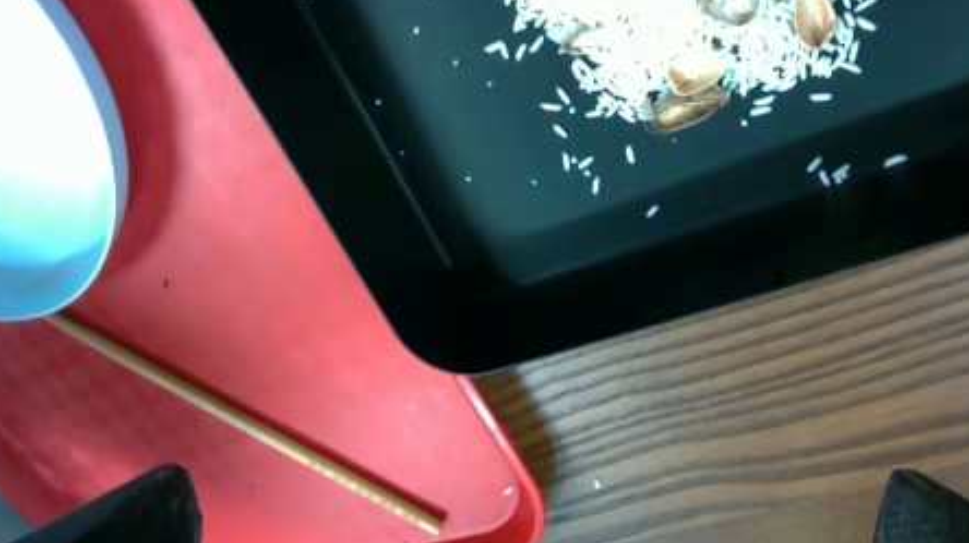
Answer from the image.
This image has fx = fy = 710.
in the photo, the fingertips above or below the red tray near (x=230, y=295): Below.
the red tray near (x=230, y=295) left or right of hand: Left.
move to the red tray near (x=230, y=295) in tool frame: Left by 135 mm / down by 77 mm / forward by 197 mm.
